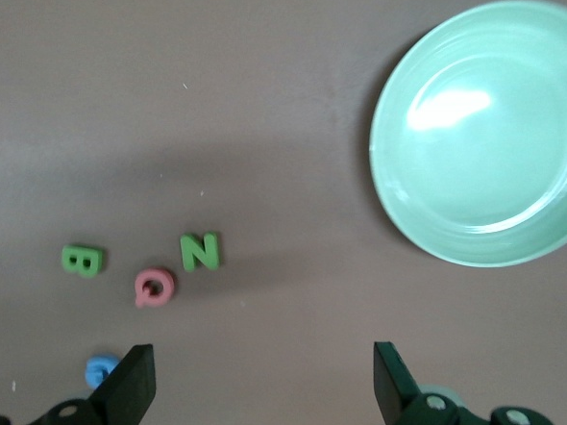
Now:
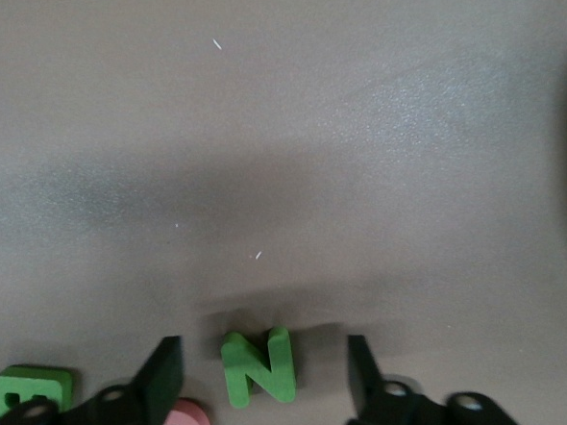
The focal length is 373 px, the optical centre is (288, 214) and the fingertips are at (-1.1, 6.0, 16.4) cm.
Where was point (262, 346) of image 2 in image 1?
[201, 241]
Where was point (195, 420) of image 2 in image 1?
[165, 276]
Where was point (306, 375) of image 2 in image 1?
[225, 257]
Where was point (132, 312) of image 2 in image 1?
[135, 219]
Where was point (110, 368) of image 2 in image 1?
[122, 249]
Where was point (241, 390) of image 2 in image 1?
[190, 262]
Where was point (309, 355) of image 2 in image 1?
[228, 247]
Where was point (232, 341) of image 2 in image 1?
[186, 237]
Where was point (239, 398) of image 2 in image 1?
[189, 266]
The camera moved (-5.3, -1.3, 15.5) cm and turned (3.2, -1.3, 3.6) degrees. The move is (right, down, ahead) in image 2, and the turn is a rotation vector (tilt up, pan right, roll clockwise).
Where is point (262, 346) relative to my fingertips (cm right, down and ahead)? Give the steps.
In image 1: (201, 241)
Lens distortion: small
Corrected for the turn = (201, 241) rotated by (-3.2, 1.3, -3.6) degrees = (212, 267)
Disparity in y = 267 − 346 = -79 px
Pixels from centre = 267 − 214 = 53 px
Depth = (focal length × move down − pixels from centre × move ahead) ÷ disparity = (373 × (-1.3) − 53 × 15.5) ÷ (-79) = (-484.9 − 821.5) ÷ (-79) = -1306.4 ÷ (-79) = 16.5 cm
Right of the camera = (x − centre x) × depth ÷ focal length = (262 − 288) × 16.5 ÷ 373 = -1.2 cm
Down from the camera = (y − centre y) × depth ÷ focal length = (346 − 214) × 16.5 ÷ 373 = 5.8 cm
From the fingertips = (right, down, depth) − fingertips = (-1.2, 5.8, 16.5) − (-1.1, 6.0, 16.4) = (-0.1, -0.2, 0.1) cm
Between the fingers? yes
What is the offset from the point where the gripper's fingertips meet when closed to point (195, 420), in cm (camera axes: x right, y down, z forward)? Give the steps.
In image 1: (165, 276)
Lens distortion: small
Corrected for the turn = (165, 276) rotated by (-3.2, 1.3, -3.6) degrees = (178, 305)
Disparity in y = 305 − 420 = -115 px
Pixels from centre = 305 − 214 = 91 px
Depth = (focal length × move down − pixels from centre × move ahead) ÷ disparity = (373 × (-1.3) − 91 × 15.5) ÷ (-115) = (-484.9 − 1410.5) ÷ (-115) = -1895.4 ÷ (-115) = 16.5 cm
Right of the camera = (x − centre x) × depth ÷ focal length = (195 − 288) × 16.5 ÷ 373 = -4.1 cm
Down from the camera = (y − centre y) × depth ÷ focal length = (420 − 214) × 16.5 ÷ 373 = 9.1 cm
From the fingertips = (right, down, depth) − fingertips = (-4.1, 9.1, 16.5) − (-1.1, 6.0, 16.4) = (-3.0, 3.1, 0.1) cm
Between the fingers? no
